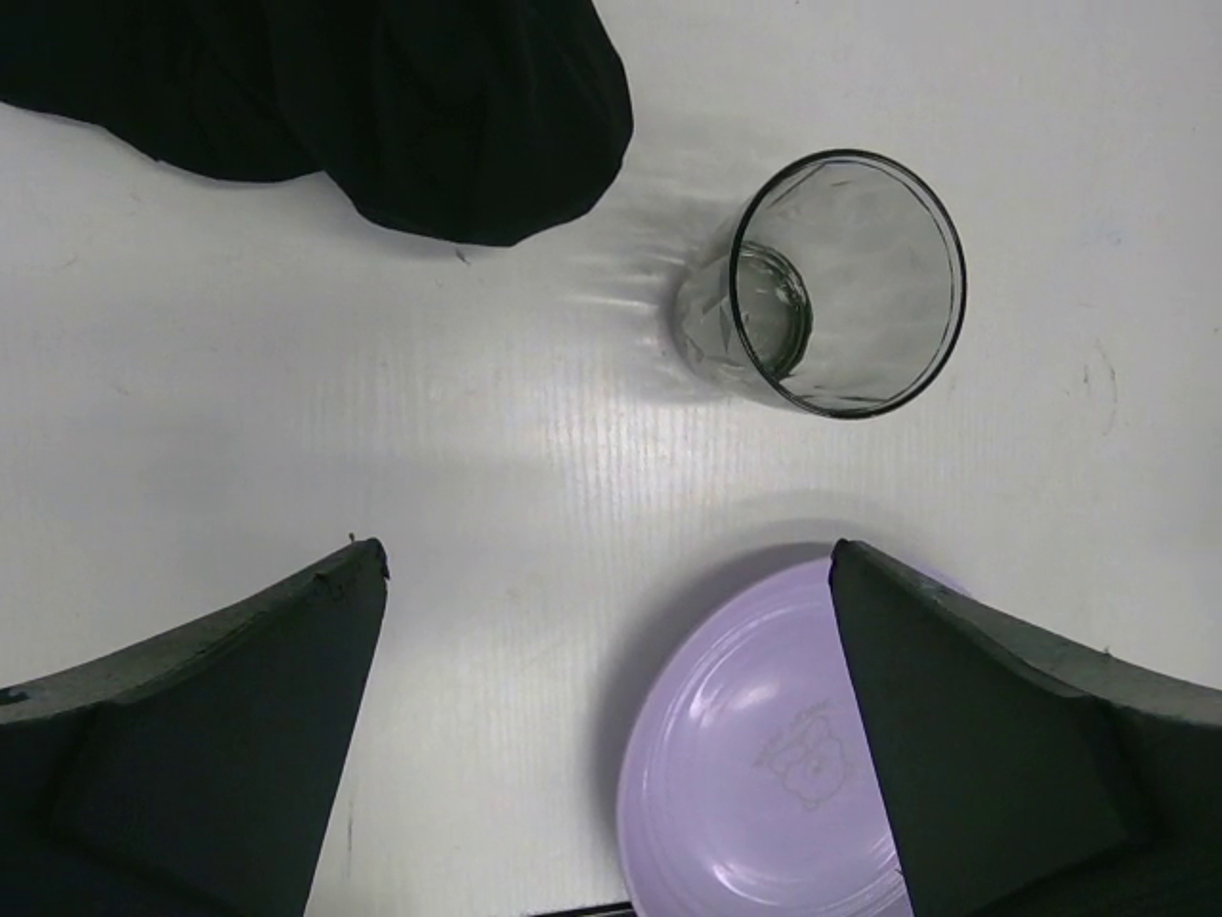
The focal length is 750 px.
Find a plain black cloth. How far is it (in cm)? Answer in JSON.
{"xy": [468, 119], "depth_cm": 21.5}
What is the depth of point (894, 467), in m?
0.34
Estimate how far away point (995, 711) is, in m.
0.09
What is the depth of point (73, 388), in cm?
25.8
